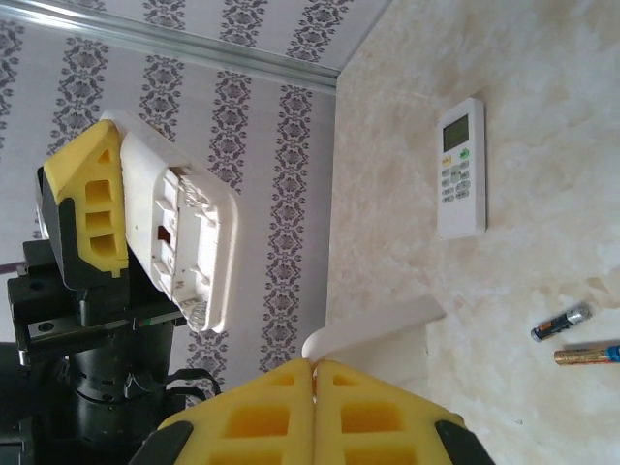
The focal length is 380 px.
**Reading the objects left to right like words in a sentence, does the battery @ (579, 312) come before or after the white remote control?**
after

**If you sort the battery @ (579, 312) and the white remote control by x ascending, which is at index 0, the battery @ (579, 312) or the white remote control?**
the white remote control

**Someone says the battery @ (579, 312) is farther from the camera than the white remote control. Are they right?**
no

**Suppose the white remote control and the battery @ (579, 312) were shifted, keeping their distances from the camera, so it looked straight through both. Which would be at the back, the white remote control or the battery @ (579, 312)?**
the white remote control

